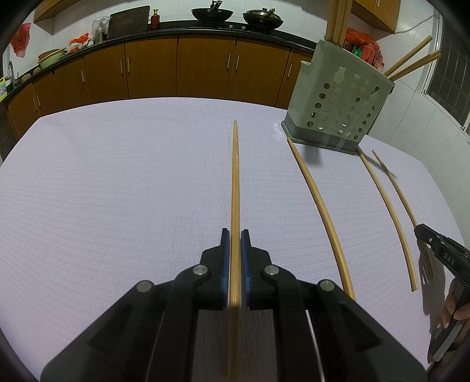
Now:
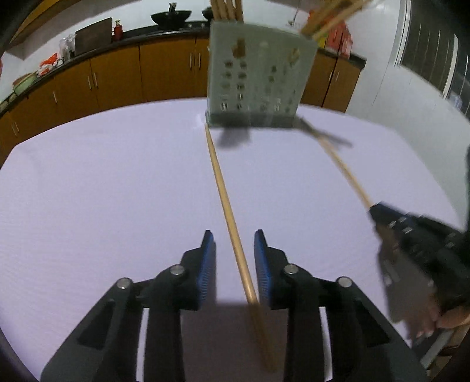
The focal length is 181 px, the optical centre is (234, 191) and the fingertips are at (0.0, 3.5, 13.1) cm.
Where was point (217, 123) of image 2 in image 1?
[299, 137]
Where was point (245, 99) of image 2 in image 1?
[329, 121]
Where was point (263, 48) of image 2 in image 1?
[355, 79]
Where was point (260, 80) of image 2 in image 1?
[345, 106]
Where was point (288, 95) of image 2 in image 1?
[360, 124]
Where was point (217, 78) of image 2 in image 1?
[314, 96]
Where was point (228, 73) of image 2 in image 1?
[324, 94]
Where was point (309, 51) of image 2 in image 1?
[386, 90]
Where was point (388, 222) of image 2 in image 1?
[428, 238]
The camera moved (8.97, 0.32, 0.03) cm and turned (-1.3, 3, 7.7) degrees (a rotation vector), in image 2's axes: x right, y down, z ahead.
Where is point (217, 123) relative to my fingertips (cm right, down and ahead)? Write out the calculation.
Same point in image 1: (299, 137)
Lens distortion: too large to triangulate
Depth by eye ≈ 23.3 cm
Right of the camera ≈ -2.3 cm
Down from the camera ≈ -9.3 cm
Offset = (right, down, depth) − fingertips = (-2.3, -9.3, 23.3) − (0.0, 3.5, 13.1) = (-2.3, -12.8, 10.2) cm
Is that point where the fingertips would close? no
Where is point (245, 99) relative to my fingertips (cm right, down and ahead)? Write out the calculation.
Same point in image 1: (329, 121)
Lens distortion: too large to triangulate
Depth by eye ≈ 21.1 cm
Right of the camera ≈ 1.4 cm
Down from the camera ≈ -11.9 cm
Offset = (right, down, depth) − fingertips = (1.4, -11.9, 21.1) − (0.0, 3.5, 13.1) = (1.4, -15.4, 8.0) cm
Is that point where the fingertips would close? no
